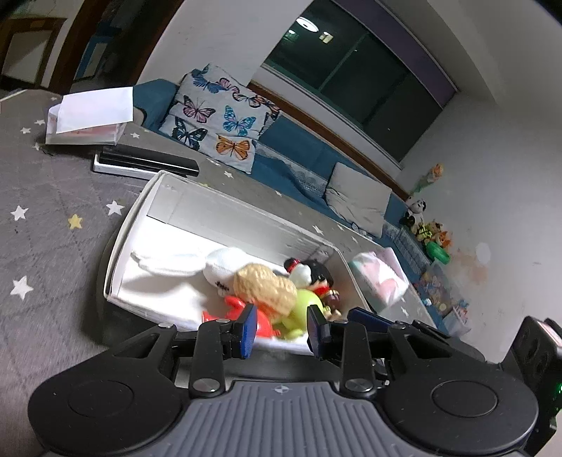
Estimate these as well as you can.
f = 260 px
Input: Which has the larger depth value, point (396, 118) or point (90, 137)?
Output: point (396, 118)
Input: Which one is less deep in the scene, point (468, 303) or point (439, 156)?
Output: point (468, 303)
Input: Point (226, 294) nearer to the lens than point (457, 171)? Return a boolean.
Output: true
Input: In three-dimensional space, how far apart are point (396, 118) and point (226, 294) in metres? Digits only.
Output: 3.10
Input: Camera-to-point (357, 128) range in metres? Digits only.
Output: 2.47
Input: How far apart are point (439, 156) and point (90, 137) in real space, point to point in metres? Digits only.
Output: 3.08
Input: Taking depth into account, what's the distance between point (357, 128) and point (457, 171) in metres? Digits only.
Output: 1.15
